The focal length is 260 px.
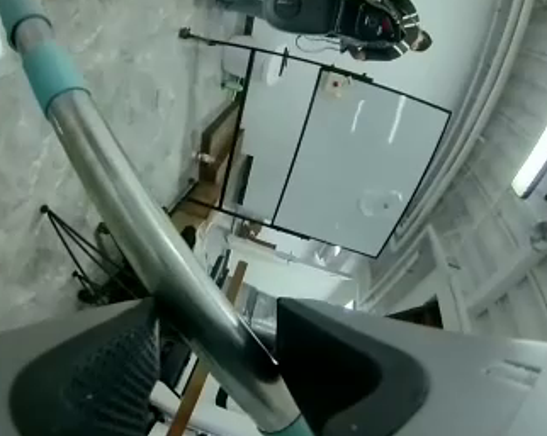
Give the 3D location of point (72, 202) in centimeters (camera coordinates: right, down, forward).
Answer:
(-78.9, -3.9, 81.9)

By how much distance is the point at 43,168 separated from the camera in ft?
2.023

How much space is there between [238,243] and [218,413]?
9.820ft

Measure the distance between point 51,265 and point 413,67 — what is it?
3.313 metres

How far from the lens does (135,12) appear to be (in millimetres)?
727

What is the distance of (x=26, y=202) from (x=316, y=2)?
5.650 ft

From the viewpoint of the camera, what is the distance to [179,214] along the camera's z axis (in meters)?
1.889

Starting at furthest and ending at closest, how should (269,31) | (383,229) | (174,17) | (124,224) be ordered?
(269,31) → (383,229) → (174,17) → (124,224)

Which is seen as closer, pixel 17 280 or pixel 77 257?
pixel 17 280

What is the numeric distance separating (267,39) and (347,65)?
87.8 cm

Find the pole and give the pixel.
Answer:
(82, 119)

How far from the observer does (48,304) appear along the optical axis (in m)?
0.833

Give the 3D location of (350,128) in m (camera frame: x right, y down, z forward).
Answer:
(0.505, -0.556, 1.575)

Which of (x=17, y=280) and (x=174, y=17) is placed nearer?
(x=17, y=280)

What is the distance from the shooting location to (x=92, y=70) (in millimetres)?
660

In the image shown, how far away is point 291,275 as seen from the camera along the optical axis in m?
4.139

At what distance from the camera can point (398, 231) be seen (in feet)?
11.099

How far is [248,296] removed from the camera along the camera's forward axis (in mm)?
2841
